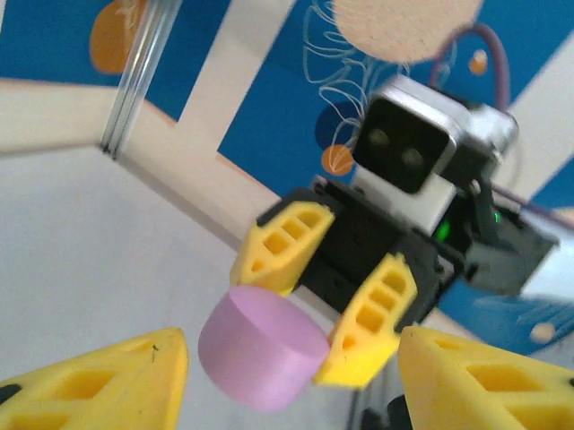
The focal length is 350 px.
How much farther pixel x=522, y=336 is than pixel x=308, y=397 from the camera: one hundred forty-four millimetres.
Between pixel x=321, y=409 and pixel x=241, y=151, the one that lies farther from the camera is pixel x=241, y=151.
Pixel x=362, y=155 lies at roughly one hundred seventy-five millimetres from the camera.
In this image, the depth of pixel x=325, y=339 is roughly one hundred thirty-one millimetres.
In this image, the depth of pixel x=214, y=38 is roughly seven hundred millimetres.
